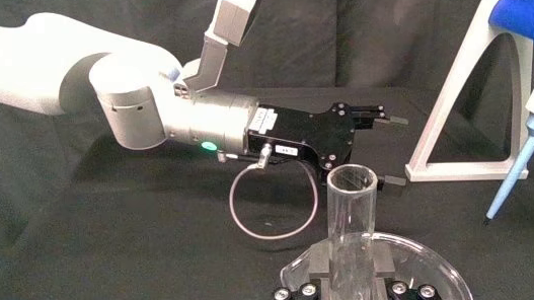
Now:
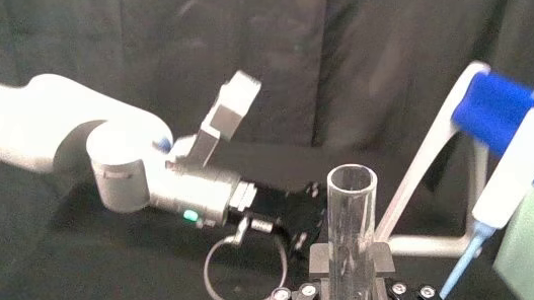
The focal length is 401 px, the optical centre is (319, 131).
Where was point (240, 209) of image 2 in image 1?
[261, 133]
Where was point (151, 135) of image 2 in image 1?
[158, 65]
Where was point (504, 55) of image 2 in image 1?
out of view
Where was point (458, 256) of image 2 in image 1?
[502, 178]
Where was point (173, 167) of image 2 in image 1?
[184, 94]
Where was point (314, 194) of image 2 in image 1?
[341, 113]
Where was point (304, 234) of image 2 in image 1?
[333, 155]
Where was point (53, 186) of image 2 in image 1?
[81, 150]
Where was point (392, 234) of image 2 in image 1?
[429, 161]
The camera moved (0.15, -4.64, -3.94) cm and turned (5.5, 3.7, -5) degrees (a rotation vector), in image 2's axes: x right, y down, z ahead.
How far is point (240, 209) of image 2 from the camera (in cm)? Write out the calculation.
Match in image 1: (261, 133)
Lens distortion: small
With the camera's turn undone = (261, 133) rotated by (-5.5, -3.7, 5) degrees = (232, 166)
Shift in y = 166 - 209 = -43 px
Pixels from centre = 166 - 131 = 35 px
Depth = (focal length * move down - pixels from centre * move ahead) / shift = (401 * (-4.64) - 35 * (-3.94)) / (-43) = (-1860.64 - (-137.9)) / (-43) = -1722.74 / (-43) = 40.1 cm
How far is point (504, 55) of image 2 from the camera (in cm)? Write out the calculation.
Match in image 1: out of view, so can't triangulate
Depth by eye: about 82.7 cm
